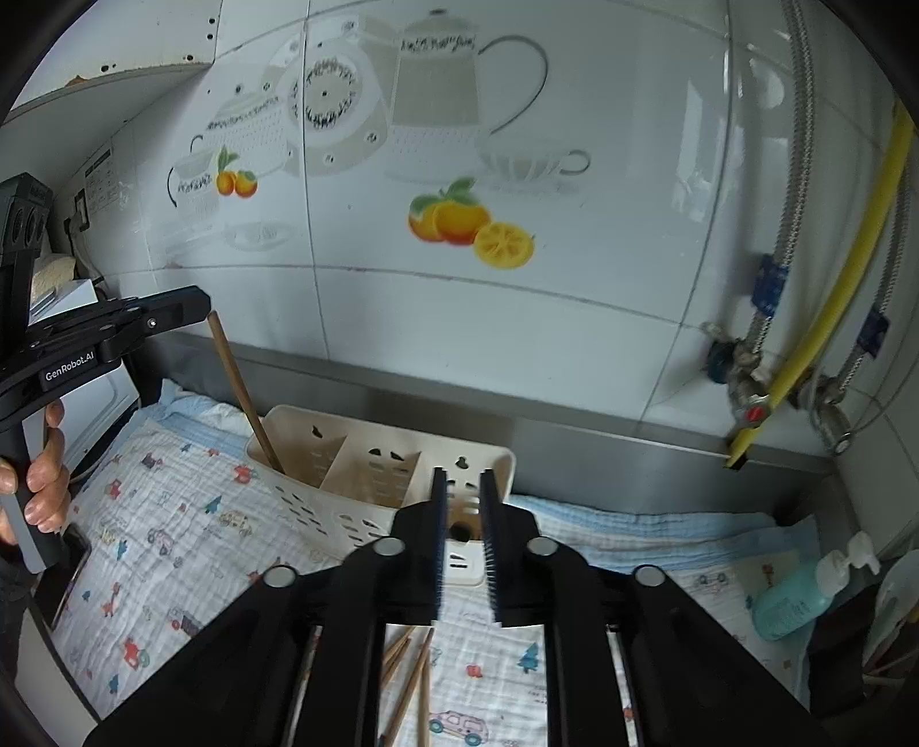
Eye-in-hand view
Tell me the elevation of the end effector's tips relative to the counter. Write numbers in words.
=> twenty-two centimetres
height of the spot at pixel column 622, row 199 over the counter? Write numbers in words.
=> thirty centimetres
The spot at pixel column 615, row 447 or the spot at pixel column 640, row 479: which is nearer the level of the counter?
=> the spot at pixel column 640, row 479
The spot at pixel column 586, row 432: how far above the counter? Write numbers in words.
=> ten centimetres
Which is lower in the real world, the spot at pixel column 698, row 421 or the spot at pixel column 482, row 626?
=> the spot at pixel column 482, row 626
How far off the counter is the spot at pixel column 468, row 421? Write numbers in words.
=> nine centimetres
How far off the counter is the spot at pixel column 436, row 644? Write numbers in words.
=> zero centimetres
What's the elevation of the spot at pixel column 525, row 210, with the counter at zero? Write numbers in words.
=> twenty-eight centimetres
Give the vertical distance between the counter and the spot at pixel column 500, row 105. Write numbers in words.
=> thirty-six centimetres
